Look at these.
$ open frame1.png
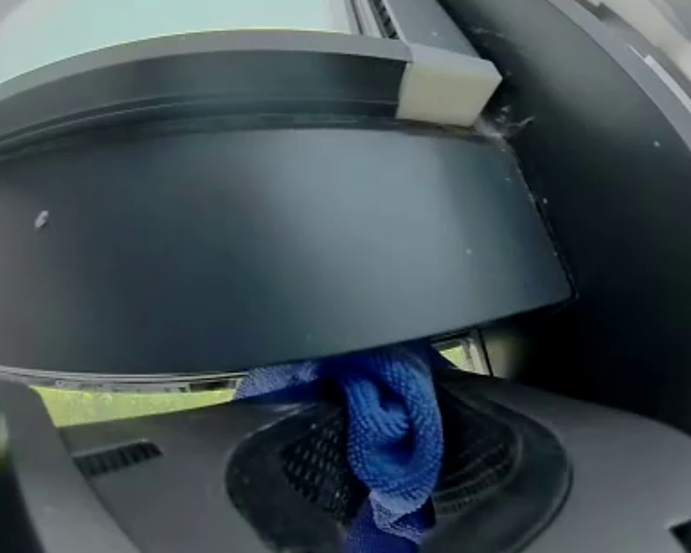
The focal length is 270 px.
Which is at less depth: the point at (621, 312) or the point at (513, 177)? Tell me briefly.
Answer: It's the point at (621, 312).
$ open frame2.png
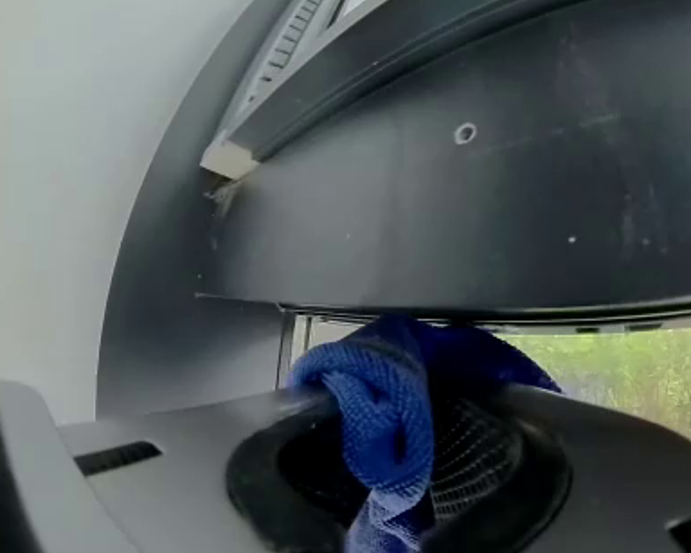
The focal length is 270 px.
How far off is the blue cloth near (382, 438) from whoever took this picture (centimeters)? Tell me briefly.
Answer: That's 7.8 cm.
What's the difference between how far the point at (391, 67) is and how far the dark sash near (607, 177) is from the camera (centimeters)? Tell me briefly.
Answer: The point at (391, 67) is farther by 3.8 cm.
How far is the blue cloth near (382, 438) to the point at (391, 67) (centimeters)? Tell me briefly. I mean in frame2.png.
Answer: About 11.1 cm.
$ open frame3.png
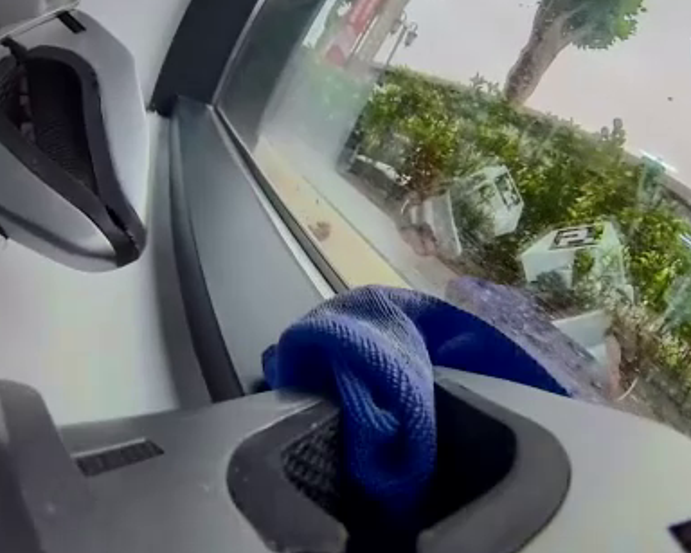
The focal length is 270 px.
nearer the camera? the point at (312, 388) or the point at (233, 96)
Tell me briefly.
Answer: That's the point at (312, 388).
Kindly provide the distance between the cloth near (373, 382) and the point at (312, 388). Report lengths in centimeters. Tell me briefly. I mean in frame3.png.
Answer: Around 2.5 cm, point to point.
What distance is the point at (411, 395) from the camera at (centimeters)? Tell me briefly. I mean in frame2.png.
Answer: That's 7.4 cm.
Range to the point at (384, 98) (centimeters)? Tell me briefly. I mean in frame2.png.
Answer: The depth is 6.9 cm.
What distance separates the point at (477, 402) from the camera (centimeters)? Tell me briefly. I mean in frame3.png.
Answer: 7.5 cm or so.
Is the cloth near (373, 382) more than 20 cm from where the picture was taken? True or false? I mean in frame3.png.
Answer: false
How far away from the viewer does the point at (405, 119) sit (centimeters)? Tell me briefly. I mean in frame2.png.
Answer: 6.1 cm or so.
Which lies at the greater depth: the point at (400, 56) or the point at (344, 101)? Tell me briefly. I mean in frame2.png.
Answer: The point at (344, 101) lies farther out.
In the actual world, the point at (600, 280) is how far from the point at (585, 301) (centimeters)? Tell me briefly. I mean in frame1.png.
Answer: Straight line: 0.9 cm.
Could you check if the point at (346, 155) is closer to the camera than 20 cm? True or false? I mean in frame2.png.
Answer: true
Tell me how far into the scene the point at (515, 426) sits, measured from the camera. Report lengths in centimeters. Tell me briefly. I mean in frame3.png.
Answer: It's roughly 6.1 cm from the lens.
